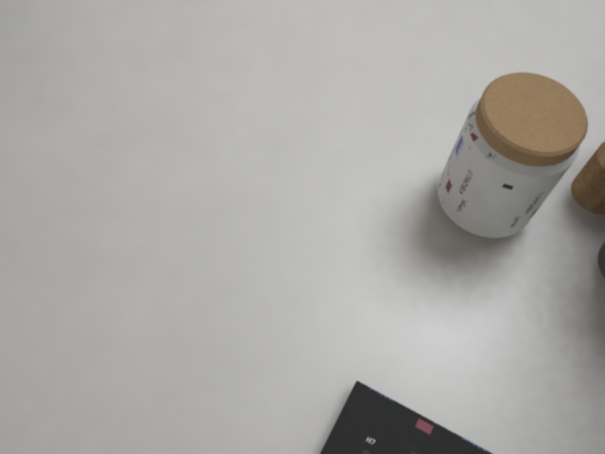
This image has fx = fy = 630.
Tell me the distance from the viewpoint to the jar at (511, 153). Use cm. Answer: 40.0 cm
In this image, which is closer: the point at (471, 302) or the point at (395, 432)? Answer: the point at (395, 432)
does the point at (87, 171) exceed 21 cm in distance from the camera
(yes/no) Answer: yes
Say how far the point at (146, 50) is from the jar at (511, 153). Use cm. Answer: 33.3 cm
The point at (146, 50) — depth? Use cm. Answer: 55.8 cm
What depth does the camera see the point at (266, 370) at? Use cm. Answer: 42.2 cm
